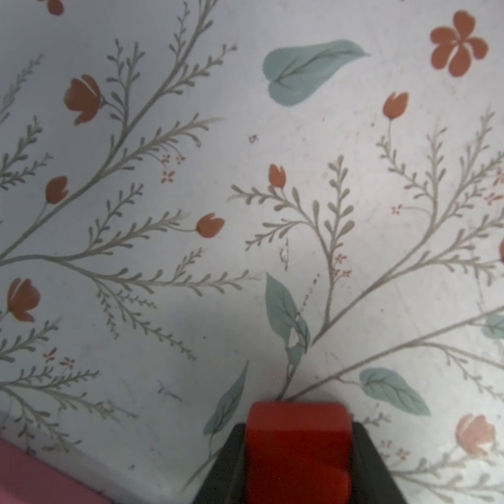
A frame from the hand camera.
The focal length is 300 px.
Distance-wise, which is closer to the fingertips: the pink block near [5, 483] or the red building block near [298, 464]? red building block
